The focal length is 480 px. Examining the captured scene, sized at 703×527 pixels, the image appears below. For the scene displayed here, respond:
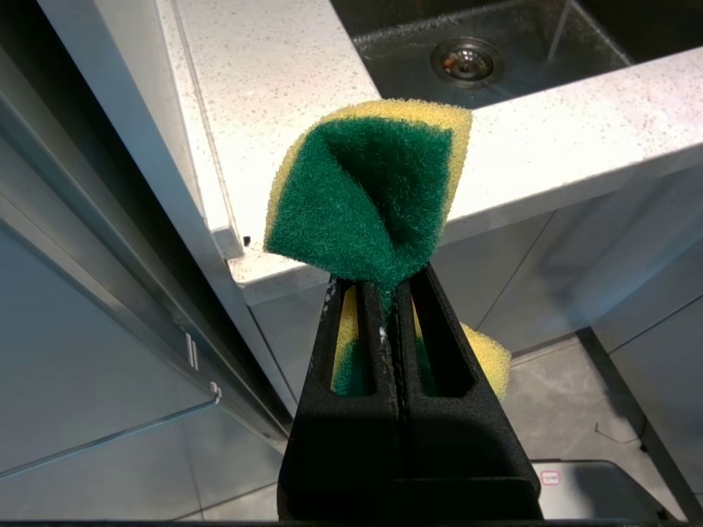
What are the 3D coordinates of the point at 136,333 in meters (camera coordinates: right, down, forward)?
(-0.136, 0.044, 0.294)

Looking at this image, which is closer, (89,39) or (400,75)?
(89,39)

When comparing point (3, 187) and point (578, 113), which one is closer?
point (3, 187)

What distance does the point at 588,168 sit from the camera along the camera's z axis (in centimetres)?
39.6

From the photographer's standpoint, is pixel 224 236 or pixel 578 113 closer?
pixel 224 236

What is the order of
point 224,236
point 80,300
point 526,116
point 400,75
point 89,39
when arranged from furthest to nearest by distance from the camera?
point 400,75, point 526,116, point 224,236, point 80,300, point 89,39

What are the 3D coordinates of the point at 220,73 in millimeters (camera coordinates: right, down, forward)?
(-121, -175, 434)

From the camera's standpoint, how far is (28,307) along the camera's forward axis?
24.0 centimetres

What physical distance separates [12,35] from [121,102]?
0.04 metres

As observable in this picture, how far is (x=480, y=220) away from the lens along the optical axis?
38.8cm

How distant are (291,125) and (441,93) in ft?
1.44

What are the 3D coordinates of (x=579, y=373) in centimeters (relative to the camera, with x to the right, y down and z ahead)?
(51.9, 25.1, 108.8)

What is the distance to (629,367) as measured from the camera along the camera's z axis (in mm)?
1059

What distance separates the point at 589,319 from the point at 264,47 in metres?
0.87

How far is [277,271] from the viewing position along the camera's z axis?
34.0 centimetres

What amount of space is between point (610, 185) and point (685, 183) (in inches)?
6.88

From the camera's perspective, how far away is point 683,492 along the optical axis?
100.4 cm

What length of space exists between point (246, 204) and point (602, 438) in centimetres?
99.9

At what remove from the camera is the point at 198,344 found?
1.258 ft

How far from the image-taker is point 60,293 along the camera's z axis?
23.8 cm

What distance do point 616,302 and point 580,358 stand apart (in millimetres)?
197

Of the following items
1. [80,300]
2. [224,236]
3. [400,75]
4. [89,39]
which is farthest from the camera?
[400,75]

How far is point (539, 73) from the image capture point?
77.1cm
